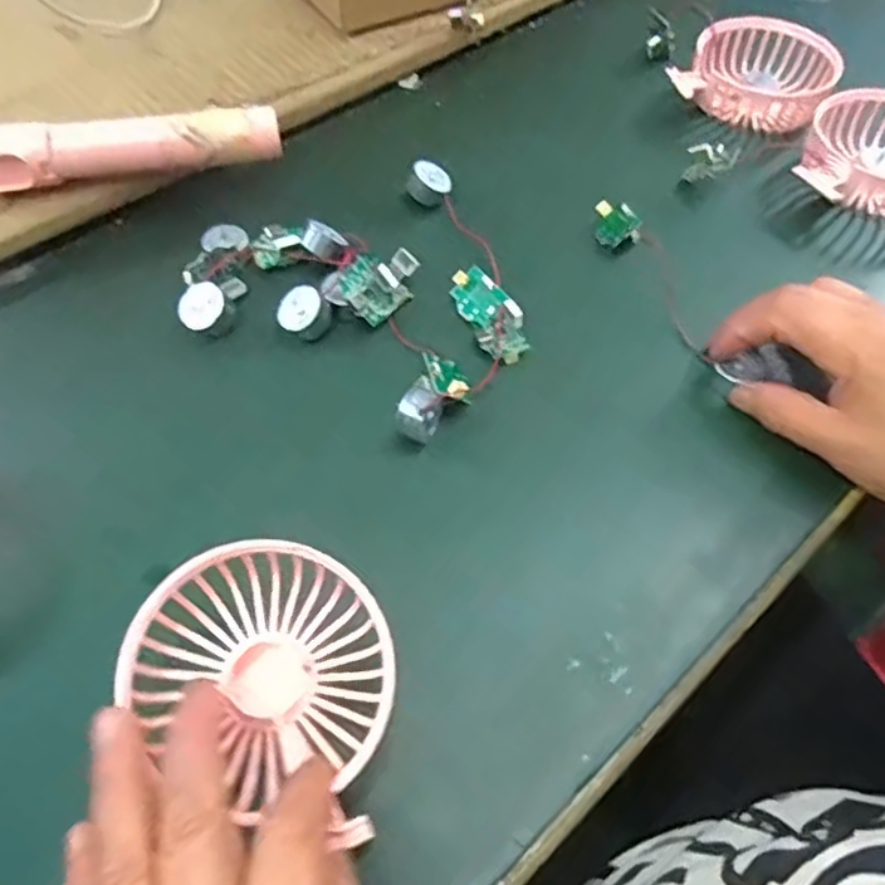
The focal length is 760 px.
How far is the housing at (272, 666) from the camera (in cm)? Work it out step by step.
Opposite edges: (160, 582), (369, 761)
Real size ≈ 9.9 cm
Size in pixels = √((369 - 160)² + (761 - 582)²) = 275 px
Depth = focal length × real size / size in pixels = 760 × 9.9 / 275 = 27.4 cm
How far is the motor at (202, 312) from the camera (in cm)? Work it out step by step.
Opposite edges: (176, 309), (235, 309)
Real size ≈ 3.0 cm
Size in pixels = 235 - 176 = 59 px
Depth = focal length × real size / size in pixels = 760 × 3.0 / 59 = 38.6 cm
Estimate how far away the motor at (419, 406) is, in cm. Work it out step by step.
Opposite edges: (431, 383), (401, 435)
Real size ≈ 2.8 cm
Size in pixels = √((431 - 401)² + (435 - 383)²) = 60 px
Depth = focal length × real size / size in pixels = 760 × 2.8 / 60 = 35.5 cm
